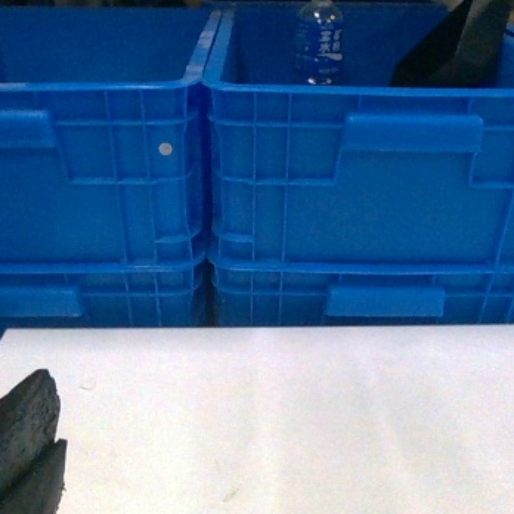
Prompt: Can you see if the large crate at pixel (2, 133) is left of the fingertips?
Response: Yes

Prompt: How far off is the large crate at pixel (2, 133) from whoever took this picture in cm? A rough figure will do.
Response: Roughly 44 cm

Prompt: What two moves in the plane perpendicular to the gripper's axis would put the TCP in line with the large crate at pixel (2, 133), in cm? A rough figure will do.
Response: Left 19 cm, then down 7 cm

